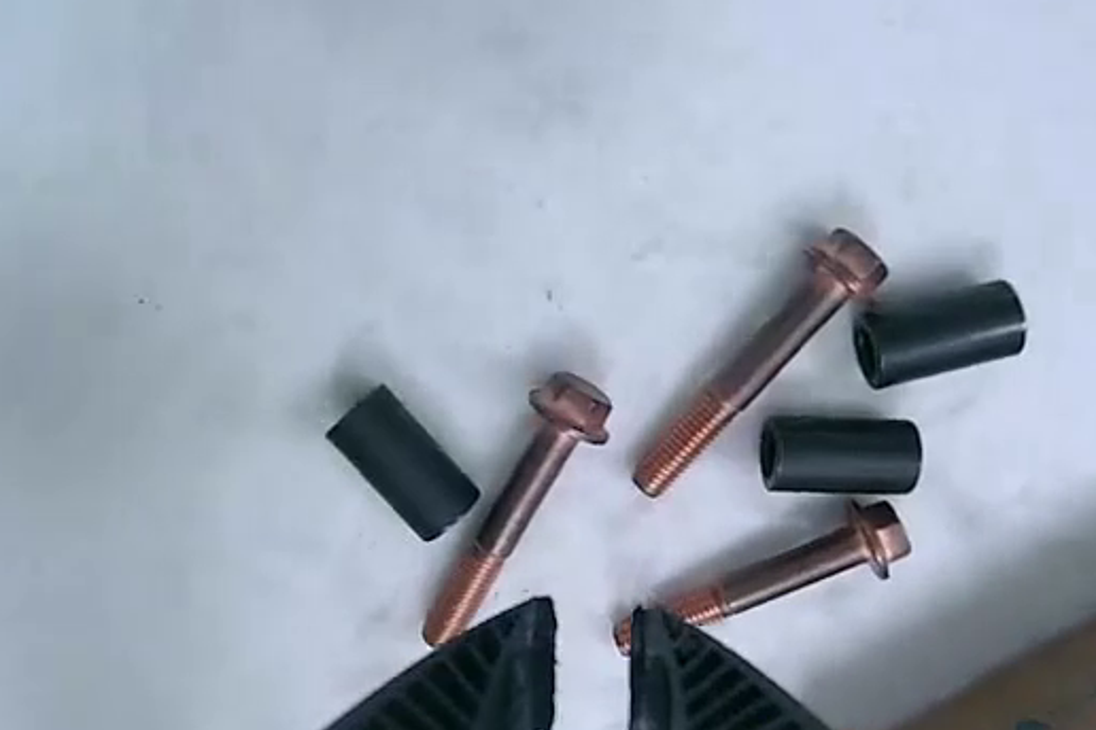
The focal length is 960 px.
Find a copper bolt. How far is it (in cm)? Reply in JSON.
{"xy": [848, 270], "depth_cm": 20.1}
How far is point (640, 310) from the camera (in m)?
0.222
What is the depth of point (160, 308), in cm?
21.7
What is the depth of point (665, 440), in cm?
21.5
